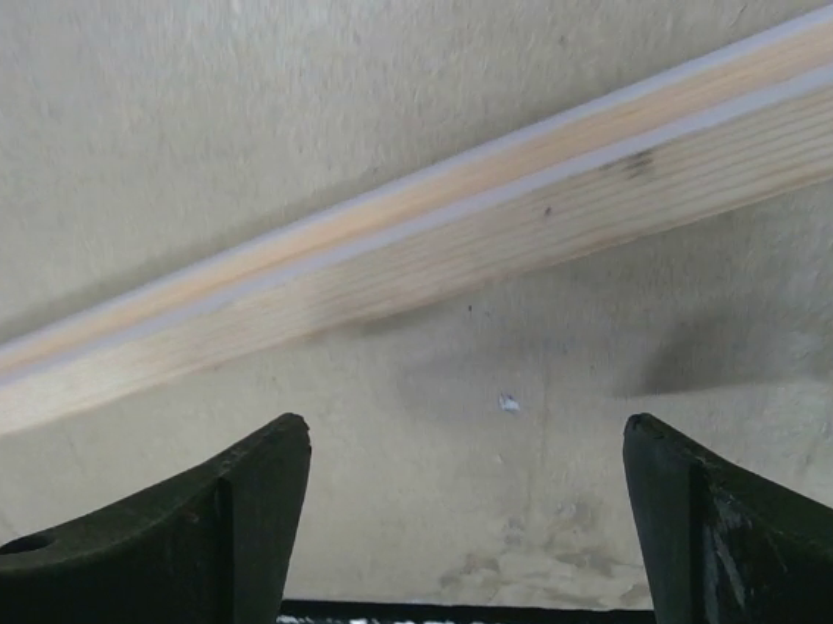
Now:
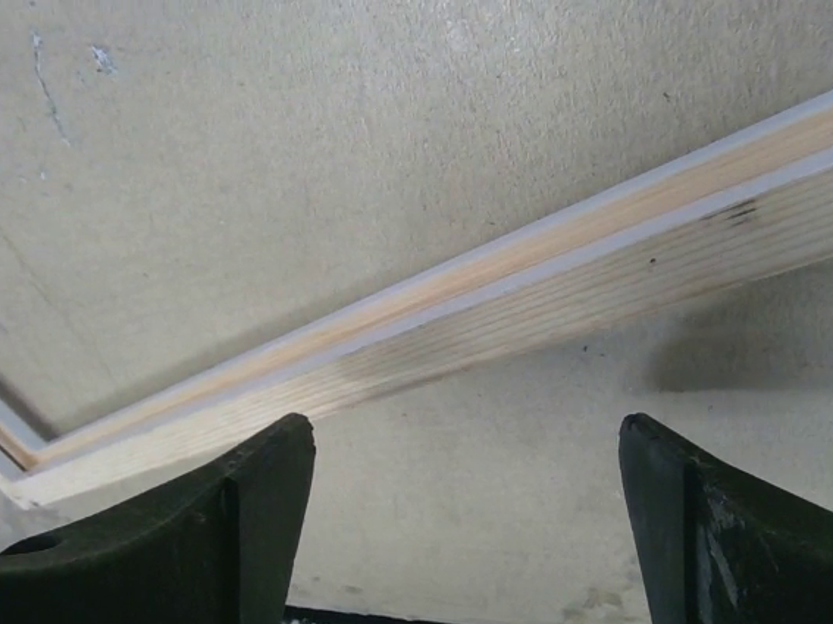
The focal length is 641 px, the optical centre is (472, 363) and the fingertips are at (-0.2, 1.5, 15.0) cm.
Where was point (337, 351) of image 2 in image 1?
[199, 307]
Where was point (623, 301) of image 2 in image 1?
[516, 253]
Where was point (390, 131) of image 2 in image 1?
[261, 58]
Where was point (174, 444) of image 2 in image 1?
out of view
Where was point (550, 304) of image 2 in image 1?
[439, 255]
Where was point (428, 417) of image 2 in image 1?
[300, 381]
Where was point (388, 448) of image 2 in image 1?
[255, 415]
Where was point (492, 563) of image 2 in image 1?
[368, 534]
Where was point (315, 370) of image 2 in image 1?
[171, 329]
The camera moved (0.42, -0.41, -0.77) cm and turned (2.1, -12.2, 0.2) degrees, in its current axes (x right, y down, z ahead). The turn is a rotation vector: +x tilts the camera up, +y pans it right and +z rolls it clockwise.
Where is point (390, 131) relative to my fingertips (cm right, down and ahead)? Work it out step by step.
Same point in image 1: (261, 58)
Lens distortion: small
With the camera's turn undone = (261, 58) rotated by (-2.1, 12.2, -0.2) degrees = (406, 100)
Disparity in y = 100 - 131 = -31 px
Pixels from centre = 100 - 363 = -263 px
Depth = (focal length · move down - pixels from centre · move ahead) / disparity = (641 · (-0.41) - (-263) · (-0.77)) / (-31) = (-262.81 - 202.51) / (-31) = -465.32 / (-31) = 15.0 cm
Right of the camera = (x - centre x) · depth / focal length = (390 - 472) · 15.0 / 641 = -1.9 cm
Down from the camera = (y - centre y) · depth / focal length = (131 - 363) · 15.0 / 641 = -5.4 cm
Offset = (right, down, depth) - fingertips = (-1.9, -5.4, 15.0) - (-0.2, 1.5, 15.0) = (-1.7, -6.9, 0.0) cm
Between the fingers? no
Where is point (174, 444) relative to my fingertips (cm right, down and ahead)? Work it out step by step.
Same point in image 1: out of view, so can't triangulate
Depth ≈ 21.3 cm
Right of the camera = (x - centre x) · depth / focal length = (174 - 472) · 21.3 / 641 = -9.9 cm
Down from the camera = (y - centre y) · depth / focal length = (444 - 363) · 21.3 / 641 = 2.7 cm
Offset = (right, down, depth) - fingertips = (-9.9, 2.7, 21.3) - (-0.2, 1.5, 15.0) = (-9.7, 1.2, 6.3) cm
Between the fingers? no
